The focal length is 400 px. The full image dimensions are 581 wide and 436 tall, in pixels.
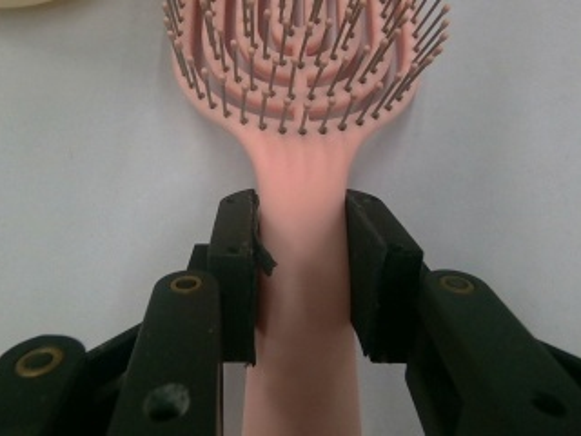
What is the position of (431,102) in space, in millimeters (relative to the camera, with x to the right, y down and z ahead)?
(43, -35, 124)

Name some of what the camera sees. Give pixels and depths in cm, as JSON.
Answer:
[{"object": "handle", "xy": [300, 364], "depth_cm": 8.5}]

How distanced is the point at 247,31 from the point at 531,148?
9.2 centimetres

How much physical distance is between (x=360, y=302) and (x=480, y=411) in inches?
1.30

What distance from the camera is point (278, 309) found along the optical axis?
86 mm

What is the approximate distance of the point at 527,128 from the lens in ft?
0.41

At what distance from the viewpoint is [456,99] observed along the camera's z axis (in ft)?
0.41

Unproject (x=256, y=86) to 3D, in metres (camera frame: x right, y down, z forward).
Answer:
(-0.008, -0.030, 0.091)

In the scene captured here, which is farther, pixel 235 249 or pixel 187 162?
pixel 187 162

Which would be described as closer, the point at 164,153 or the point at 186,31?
the point at 186,31

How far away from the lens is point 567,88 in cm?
12.8

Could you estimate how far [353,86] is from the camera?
0.300 feet

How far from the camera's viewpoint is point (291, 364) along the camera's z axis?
8.4 cm

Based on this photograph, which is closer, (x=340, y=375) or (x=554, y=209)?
(x=340, y=375)

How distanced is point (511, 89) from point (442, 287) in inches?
3.33

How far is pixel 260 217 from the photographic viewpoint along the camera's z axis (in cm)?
9.3

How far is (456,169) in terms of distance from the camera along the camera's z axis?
122mm

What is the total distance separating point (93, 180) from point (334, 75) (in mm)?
76
